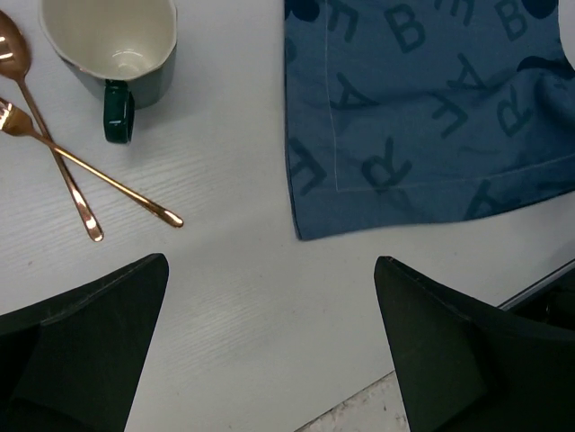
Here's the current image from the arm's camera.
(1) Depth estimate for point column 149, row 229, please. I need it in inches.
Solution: About 13.1 inches from the camera.
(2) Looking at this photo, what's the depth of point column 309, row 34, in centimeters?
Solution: I'd say 38.2 centimeters.
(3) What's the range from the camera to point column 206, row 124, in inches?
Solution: Roughly 13.8 inches from the viewpoint.
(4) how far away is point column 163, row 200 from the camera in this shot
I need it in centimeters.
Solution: Approximately 33.7 centimeters.
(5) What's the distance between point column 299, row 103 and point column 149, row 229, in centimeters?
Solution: I'd say 20.2 centimeters.
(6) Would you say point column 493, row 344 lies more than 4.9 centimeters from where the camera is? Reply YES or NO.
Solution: YES.
